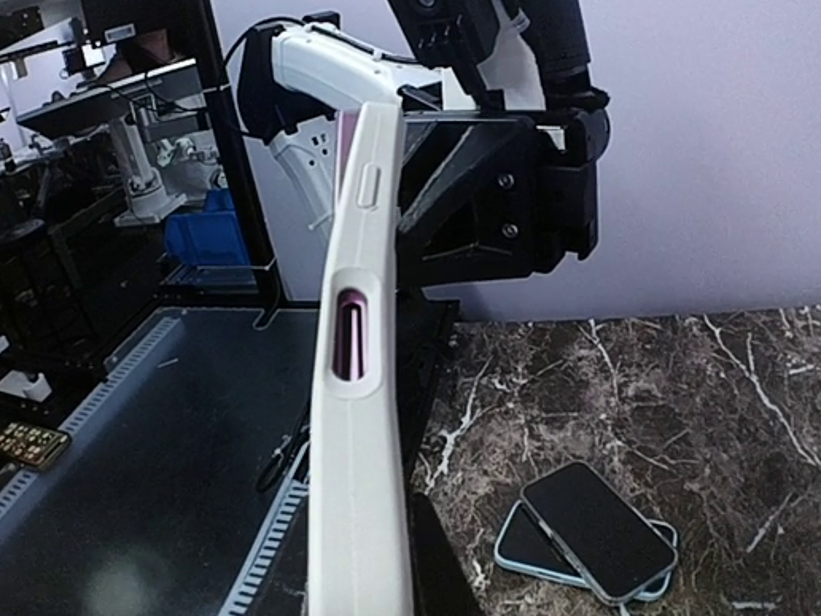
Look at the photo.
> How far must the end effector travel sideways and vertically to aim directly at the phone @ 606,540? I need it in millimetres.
200 mm right; 292 mm down.
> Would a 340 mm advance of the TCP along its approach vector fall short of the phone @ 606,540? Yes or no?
No.
